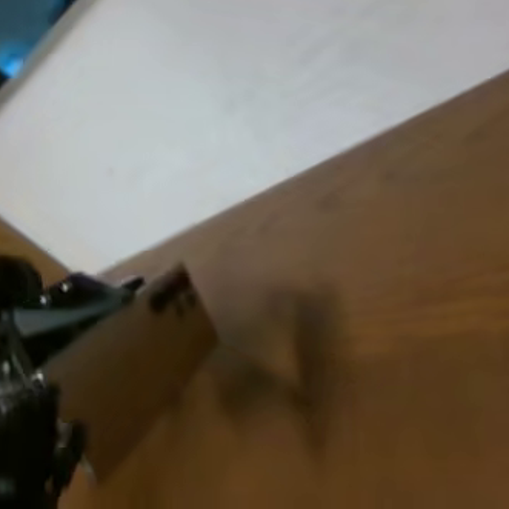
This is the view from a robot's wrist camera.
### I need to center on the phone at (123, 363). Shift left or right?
The phone at (123, 363)? left.

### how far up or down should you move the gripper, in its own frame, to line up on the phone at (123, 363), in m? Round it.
You'd move 0.14 m down.

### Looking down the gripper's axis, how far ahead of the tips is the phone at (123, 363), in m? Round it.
0.18 m.

